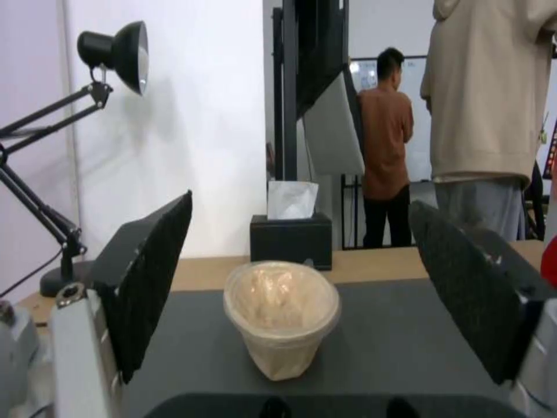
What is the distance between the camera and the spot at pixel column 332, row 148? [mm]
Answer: 2014 mm.
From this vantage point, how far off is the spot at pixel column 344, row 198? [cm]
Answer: 306.4 cm.
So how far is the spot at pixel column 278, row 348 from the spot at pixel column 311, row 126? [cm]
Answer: 188.5 cm.
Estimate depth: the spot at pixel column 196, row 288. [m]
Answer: 0.612 m.
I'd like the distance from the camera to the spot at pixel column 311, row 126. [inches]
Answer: 81.7 in.
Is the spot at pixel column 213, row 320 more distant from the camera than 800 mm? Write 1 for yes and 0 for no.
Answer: 0
